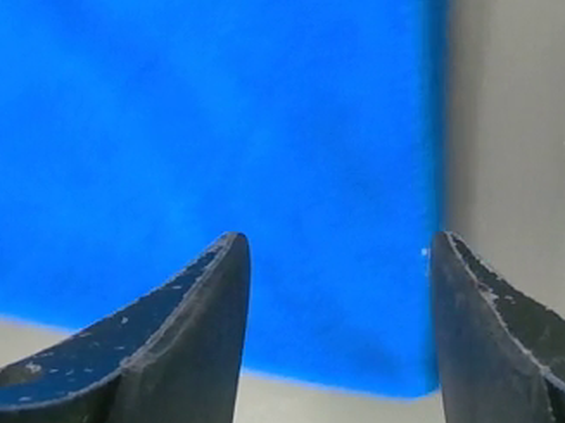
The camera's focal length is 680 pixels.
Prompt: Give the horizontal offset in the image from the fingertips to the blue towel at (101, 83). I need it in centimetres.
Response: From here, 9.6 cm to the left.

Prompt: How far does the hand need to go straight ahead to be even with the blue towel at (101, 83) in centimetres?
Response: 11.2 cm ahead.

